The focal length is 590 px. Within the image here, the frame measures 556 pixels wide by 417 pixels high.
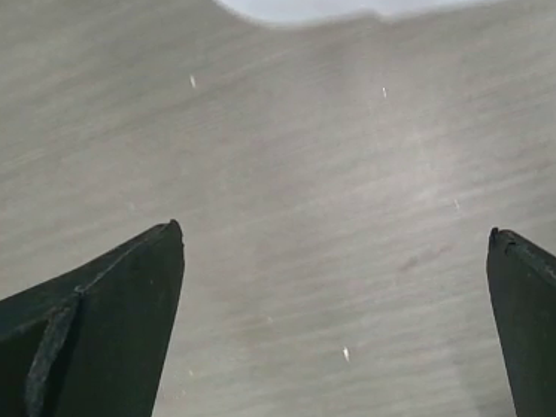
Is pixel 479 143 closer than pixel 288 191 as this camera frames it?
Yes

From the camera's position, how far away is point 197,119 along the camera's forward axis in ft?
1.096

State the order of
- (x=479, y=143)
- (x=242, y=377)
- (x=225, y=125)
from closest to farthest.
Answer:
(x=479, y=143) < (x=225, y=125) < (x=242, y=377)

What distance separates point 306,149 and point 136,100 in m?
0.101

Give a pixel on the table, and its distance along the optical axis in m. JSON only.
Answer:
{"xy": [312, 157], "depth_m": 0.327}

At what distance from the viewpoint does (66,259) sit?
15.71 inches

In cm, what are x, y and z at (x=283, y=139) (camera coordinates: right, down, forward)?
(0.4, -3.9, 32.6)

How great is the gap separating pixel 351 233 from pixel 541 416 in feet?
0.773

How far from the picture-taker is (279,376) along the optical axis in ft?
1.307

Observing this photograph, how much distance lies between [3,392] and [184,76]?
26.7cm

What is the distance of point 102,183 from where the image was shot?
1.205 ft

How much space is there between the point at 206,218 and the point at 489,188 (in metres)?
0.167

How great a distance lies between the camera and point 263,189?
34.3cm

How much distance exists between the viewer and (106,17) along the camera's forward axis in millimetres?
322

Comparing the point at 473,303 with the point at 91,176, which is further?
the point at 91,176

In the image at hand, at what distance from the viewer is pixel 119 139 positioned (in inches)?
13.83

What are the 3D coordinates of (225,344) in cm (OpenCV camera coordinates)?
(-3.3, 8.9, 39.8)

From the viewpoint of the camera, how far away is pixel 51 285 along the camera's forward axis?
106 millimetres
